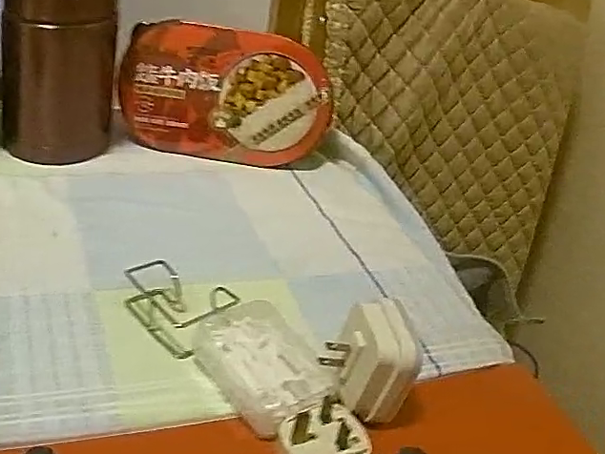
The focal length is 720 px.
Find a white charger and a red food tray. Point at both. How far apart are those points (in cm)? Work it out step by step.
White charger: pixel (375, 363), depth ≈ 41.5 cm
Red food tray: pixel (223, 91), depth ≈ 68.0 cm
Gap across the image ≈ 25.4 cm
Depth gap = 68.0 - 41.5 = 26.5 cm
Total distance = sqrt(gap across the image^2 + depth gap^2) = sqrt(25.4^2 + 26.5^2) = 36.7 cm
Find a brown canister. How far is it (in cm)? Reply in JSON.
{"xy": [61, 52], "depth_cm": 61.0}
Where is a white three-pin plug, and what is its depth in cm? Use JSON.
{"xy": [323, 444], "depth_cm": 40.1}
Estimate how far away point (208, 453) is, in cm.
41.0
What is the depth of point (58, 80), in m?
0.623
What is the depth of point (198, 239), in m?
0.588
